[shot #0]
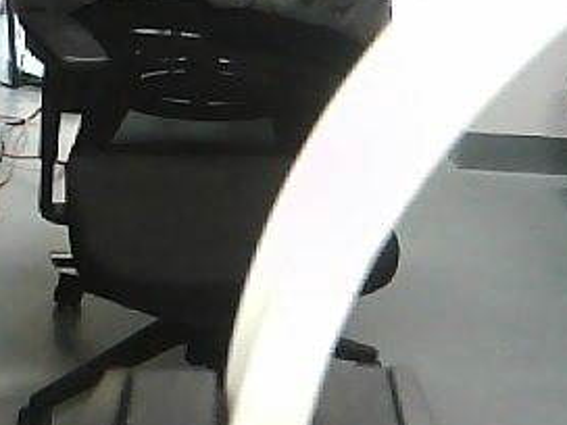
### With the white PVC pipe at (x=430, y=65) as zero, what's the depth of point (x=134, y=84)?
Close to 1.65 m.

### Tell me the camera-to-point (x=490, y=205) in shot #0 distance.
2.65 m.

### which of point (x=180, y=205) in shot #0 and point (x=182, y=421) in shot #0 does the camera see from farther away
That would be point (x=180, y=205) in shot #0.

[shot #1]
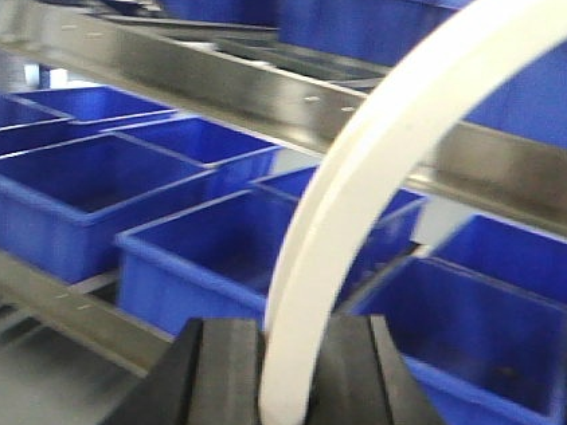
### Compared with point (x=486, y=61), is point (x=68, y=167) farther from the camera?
Yes.

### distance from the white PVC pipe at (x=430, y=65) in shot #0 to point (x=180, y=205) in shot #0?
Around 1.51 m, point to point.

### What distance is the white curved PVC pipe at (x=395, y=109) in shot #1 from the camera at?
Depth: 0.09 m.

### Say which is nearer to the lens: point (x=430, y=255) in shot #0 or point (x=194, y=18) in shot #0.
Point (x=194, y=18) in shot #0, I think.

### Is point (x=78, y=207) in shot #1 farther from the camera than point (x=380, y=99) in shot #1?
Yes.

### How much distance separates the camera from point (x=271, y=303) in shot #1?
Somewhere near 0.11 m.

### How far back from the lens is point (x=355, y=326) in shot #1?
The depth is 0.11 m.

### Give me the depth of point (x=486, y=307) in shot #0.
Its depth is about 2.22 m.

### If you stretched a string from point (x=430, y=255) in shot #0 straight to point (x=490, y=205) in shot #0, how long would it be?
roughly 0.34 m

